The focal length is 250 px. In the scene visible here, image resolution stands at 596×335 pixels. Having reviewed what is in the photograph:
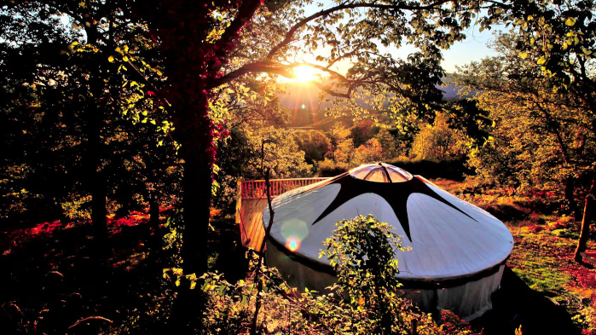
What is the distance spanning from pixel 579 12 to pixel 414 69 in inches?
61.3

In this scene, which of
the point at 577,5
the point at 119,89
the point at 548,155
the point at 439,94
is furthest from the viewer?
the point at 548,155

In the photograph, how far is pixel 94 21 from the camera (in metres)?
2.82

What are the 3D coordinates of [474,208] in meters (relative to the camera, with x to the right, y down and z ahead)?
(4.94, 1.14, 6.94)

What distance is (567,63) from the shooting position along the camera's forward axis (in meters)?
2.58

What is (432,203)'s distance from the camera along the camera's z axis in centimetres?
628

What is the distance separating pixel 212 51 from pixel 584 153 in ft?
42.1

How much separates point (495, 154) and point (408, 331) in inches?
597

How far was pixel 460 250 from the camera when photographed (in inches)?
208

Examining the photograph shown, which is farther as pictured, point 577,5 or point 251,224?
point 251,224

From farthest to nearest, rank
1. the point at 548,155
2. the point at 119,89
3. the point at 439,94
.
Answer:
the point at 548,155
the point at 119,89
the point at 439,94

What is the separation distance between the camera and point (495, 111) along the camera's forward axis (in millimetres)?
13493

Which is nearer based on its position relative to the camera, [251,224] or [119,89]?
[119,89]

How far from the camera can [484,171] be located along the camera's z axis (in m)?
13.9

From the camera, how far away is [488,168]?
13.8m

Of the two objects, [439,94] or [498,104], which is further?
[498,104]

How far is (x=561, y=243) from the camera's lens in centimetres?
919

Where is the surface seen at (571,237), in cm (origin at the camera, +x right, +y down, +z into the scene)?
(1070, 273, 970)

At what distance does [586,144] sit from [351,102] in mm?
9738

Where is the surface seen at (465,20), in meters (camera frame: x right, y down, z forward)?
(2.41, -2.11, 3.56)

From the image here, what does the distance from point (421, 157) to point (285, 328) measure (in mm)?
34689

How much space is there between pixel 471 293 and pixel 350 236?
14.9 feet

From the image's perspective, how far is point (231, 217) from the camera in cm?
1393
